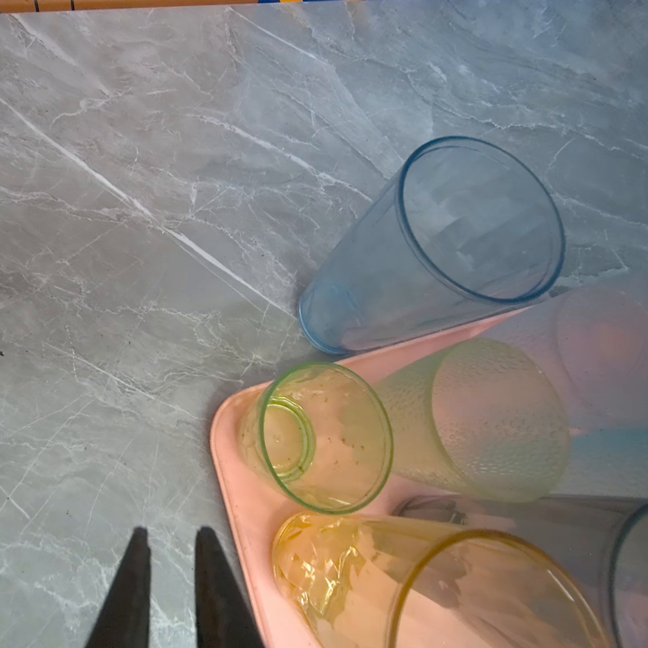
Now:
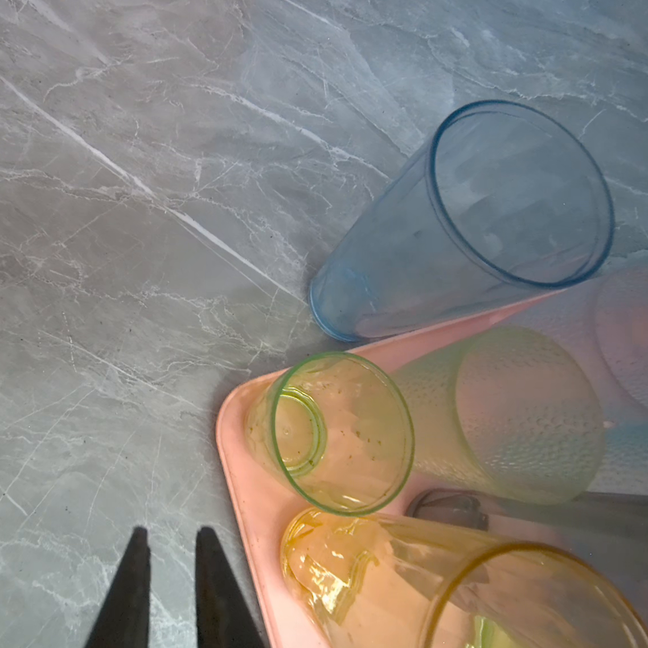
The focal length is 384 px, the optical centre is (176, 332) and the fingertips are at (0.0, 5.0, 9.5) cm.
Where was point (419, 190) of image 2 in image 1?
[391, 215]
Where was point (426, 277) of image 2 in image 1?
[400, 294]
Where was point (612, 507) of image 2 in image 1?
[571, 502]
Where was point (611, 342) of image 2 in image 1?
[573, 354]
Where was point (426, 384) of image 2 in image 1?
[406, 395]
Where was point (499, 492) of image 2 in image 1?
[475, 494]
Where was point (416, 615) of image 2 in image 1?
[388, 597]
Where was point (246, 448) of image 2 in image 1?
[239, 455]
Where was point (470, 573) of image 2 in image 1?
[435, 556]
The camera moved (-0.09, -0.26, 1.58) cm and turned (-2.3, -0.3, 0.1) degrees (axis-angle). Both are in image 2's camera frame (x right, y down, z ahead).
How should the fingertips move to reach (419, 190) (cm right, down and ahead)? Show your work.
Same point in image 1: (391, 215)
Lens distortion: small
Corrected for the turn = (391, 215) rotated by (2.3, 0.3, -0.1) degrees = (396, 197)
Shift in x = 396 − 419 = -23 px
Pixels from centre = 396 − 176 = 220 px
Depth = (focal length × move right − pixels from centre × move ahead) ÷ shift = (384 × (-0.09) − 220 × 1.58) ÷ (-23) = (-34.56 − 347.6) ÷ (-23) = -382.16 ÷ (-23) = 16.6 cm
Right of the camera ≈ 10.5 cm
Down from the camera ≈ -5.8 cm
Offset = (right, down, depth) − fingertips = (10.5, -5.8, 16.6) − (0.0, 5.0, 9.5) = (10.5, -10.8, 7.1) cm
Would the fingertips close on that exact spot? no
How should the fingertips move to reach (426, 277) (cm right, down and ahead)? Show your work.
Same point in image 1: (400, 294)
Lens distortion: small
Corrected for the turn = (400, 294) rotated by (2.3, 0.3, -0.1) degrees = (404, 278)
Shift in x = 404 − 426 = -22 px
Pixels from centre = 404 − 176 = 228 px
Depth = (focal length × move right − pixels from centre × move ahead) ÷ shift = (384 × (-0.09) − 228 × 1.58) ÷ (-22) = (-34.56 − 360.24) ÷ (-22) = -394.8 ÷ (-22) = 17.9 cm
Right of the camera ≈ 11.7 cm
Down from the camera ≈ -2.4 cm
Offset = (right, down, depth) − fingertips = (11.7, -2.4, 17.9) − (0.0, 5.0, 9.5) = (11.7, -7.4, 8.4) cm
Would the fingertips close on that exact spot? no
